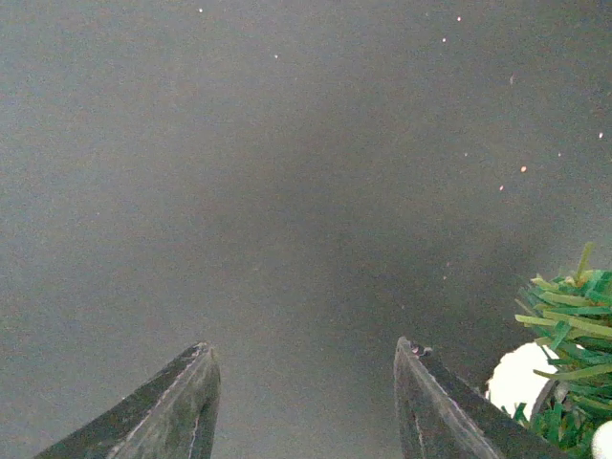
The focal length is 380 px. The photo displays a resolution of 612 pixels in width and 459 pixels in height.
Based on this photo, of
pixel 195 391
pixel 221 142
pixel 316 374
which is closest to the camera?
pixel 195 391

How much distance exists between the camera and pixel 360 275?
0.24 meters

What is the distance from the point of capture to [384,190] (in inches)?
9.92

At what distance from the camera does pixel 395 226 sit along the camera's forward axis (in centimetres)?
24.7

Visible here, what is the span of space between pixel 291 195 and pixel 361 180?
0.160ft

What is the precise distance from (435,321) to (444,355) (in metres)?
0.02

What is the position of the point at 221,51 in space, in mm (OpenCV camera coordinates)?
(-64, -134, 278)

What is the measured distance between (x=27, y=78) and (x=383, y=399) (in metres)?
0.34

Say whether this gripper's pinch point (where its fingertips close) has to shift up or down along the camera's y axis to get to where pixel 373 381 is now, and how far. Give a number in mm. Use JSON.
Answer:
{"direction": "down", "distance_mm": 59}

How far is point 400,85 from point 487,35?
0.07 metres

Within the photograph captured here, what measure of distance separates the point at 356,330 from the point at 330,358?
0.02 meters

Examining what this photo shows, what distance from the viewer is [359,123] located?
0.26 meters

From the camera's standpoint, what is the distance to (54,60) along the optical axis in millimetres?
284

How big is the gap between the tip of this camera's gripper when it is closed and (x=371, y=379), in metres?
0.15

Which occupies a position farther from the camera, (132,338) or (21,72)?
(21,72)

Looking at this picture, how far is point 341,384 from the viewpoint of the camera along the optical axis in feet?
0.76

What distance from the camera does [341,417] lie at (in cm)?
22.7

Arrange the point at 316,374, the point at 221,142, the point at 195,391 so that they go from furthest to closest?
the point at 221,142 > the point at 316,374 > the point at 195,391

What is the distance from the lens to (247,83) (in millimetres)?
272

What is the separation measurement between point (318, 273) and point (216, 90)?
151 mm

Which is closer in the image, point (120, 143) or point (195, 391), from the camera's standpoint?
point (195, 391)

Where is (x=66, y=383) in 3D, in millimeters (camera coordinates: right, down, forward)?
(-156, 98, 240)

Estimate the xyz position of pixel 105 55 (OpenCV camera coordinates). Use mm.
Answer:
(-153, -133, 282)

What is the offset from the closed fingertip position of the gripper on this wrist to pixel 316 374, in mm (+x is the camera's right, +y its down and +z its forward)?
(5, 55, 137)

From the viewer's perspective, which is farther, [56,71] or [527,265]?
[56,71]

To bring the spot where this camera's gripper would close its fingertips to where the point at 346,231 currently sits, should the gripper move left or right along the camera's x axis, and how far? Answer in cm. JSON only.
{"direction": "right", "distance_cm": 2.5}

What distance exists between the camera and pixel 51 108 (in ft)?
0.91
